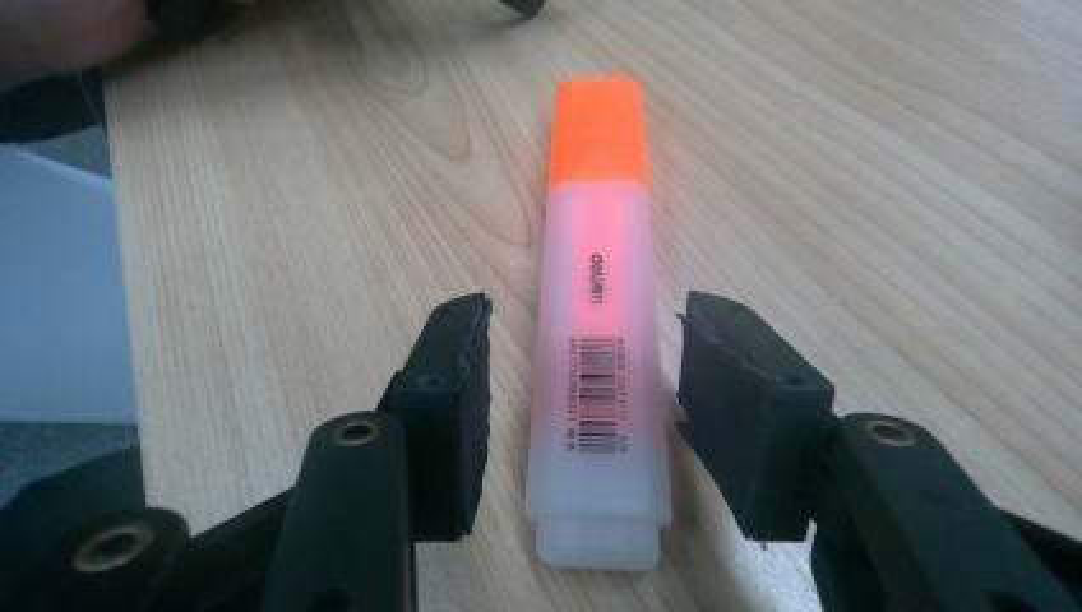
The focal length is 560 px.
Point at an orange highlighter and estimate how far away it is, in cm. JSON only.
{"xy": [598, 503], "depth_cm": 9.4}
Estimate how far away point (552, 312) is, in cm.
11.5
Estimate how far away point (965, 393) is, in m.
0.11
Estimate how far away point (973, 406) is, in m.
0.11
